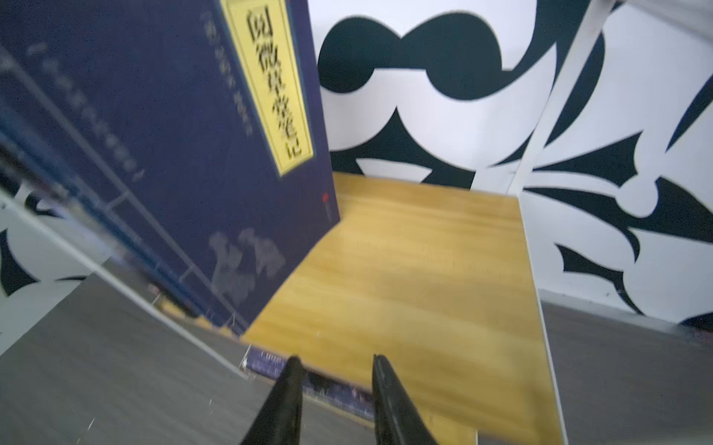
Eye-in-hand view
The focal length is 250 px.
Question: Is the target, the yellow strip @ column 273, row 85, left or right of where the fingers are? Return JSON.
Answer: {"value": "left"}

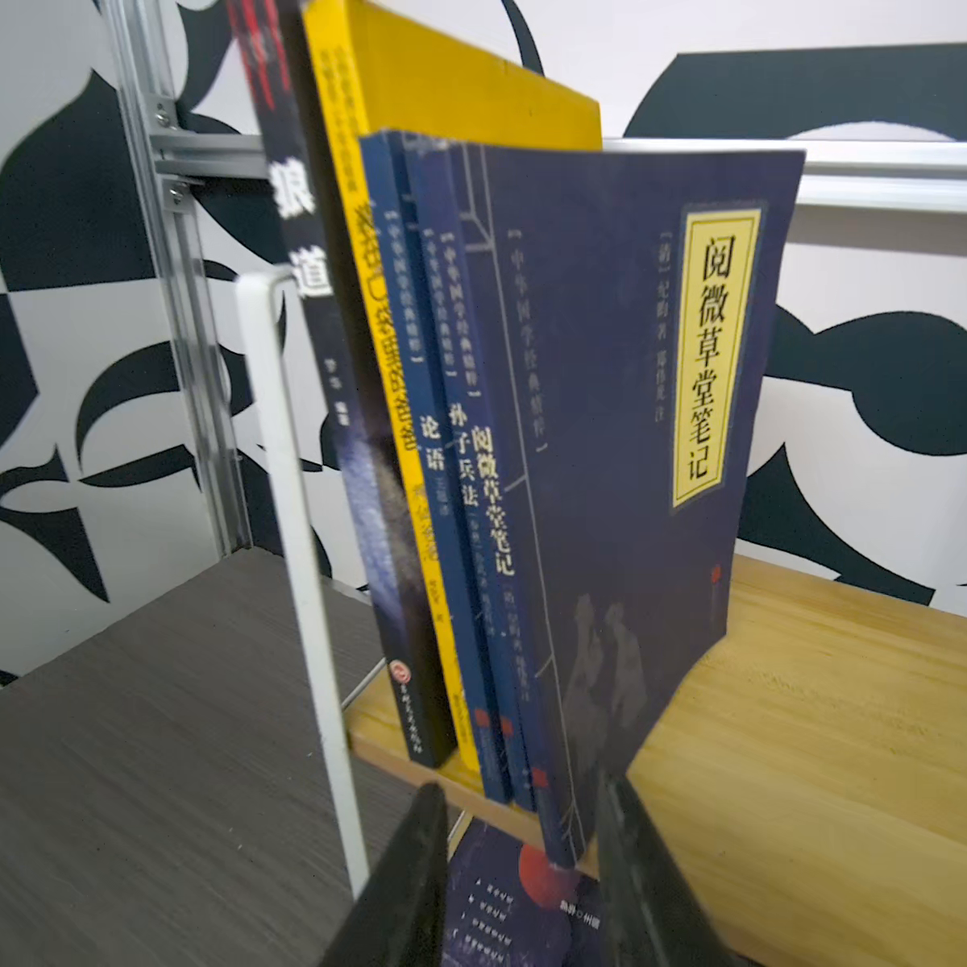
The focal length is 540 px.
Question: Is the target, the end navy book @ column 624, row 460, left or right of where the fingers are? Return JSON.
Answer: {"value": "right"}

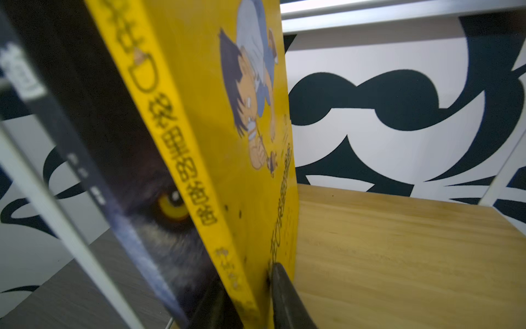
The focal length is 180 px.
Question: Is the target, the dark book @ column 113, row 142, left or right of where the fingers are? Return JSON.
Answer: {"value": "left"}

